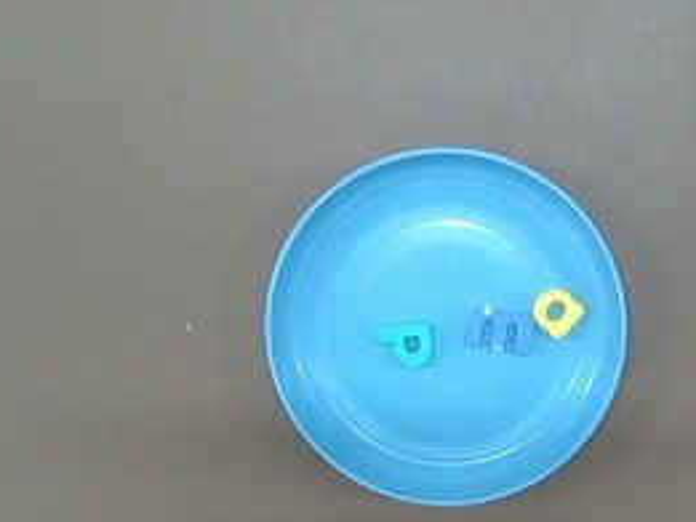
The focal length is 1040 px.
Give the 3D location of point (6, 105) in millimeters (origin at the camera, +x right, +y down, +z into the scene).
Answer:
(-191, -87, 612)

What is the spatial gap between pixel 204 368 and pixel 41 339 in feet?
0.32

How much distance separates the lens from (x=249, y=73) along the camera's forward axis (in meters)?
0.59

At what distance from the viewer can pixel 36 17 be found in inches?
23.88

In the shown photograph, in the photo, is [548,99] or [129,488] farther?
[129,488]

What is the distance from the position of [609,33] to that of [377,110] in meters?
0.13

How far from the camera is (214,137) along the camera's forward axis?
1.960ft

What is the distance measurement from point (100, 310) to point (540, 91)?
0.28 meters

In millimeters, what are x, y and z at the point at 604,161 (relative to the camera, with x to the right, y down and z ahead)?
(142, -55, 569)

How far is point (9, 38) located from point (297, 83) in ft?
0.54

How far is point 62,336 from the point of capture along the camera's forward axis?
0.62m

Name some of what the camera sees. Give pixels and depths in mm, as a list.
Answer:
- blue plate (444,446): 579 mm

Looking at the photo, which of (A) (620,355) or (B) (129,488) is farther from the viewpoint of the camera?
(B) (129,488)

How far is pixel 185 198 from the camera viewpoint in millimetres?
602

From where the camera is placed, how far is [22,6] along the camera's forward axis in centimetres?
60.7

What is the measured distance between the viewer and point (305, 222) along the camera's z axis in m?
0.56

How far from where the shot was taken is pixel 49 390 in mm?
619
